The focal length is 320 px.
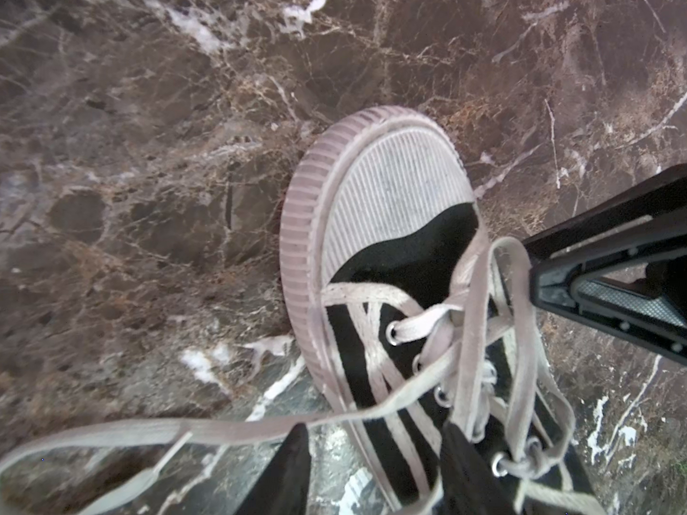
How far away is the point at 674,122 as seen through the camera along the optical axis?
252 mm

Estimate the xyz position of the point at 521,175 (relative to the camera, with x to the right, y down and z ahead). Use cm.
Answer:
(11.4, -4.9, 19.5)

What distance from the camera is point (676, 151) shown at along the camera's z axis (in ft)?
0.841

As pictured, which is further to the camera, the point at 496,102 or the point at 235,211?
the point at 496,102

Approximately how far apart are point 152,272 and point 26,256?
37mm

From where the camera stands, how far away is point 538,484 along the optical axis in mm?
115

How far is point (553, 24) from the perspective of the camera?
0.198 metres

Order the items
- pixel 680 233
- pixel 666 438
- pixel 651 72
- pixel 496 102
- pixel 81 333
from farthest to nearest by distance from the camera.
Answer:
pixel 666 438, pixel 651 72, pixel 496 102, pixel 81 333, pixel 680 233

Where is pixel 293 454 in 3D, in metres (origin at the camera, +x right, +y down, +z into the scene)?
(-0.012, 0.046, 0.081)

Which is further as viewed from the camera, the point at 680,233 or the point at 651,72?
the point at 651,72

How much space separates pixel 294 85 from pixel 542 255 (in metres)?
0.132

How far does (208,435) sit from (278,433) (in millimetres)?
29

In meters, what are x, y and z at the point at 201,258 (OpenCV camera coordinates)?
(-0.057, 0.000, 0.138)

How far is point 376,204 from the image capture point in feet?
0.397

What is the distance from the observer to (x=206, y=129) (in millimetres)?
136

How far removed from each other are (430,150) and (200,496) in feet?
0.545

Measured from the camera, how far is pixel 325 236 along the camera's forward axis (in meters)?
0.116

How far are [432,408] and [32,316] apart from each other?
14.6cm

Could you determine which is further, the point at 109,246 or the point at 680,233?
the point at 109,246

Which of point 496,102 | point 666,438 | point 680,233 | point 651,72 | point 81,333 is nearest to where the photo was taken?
point 680,233

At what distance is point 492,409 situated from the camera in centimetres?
11.7

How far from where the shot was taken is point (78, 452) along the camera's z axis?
12.8cm

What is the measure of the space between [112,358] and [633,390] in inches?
14.29
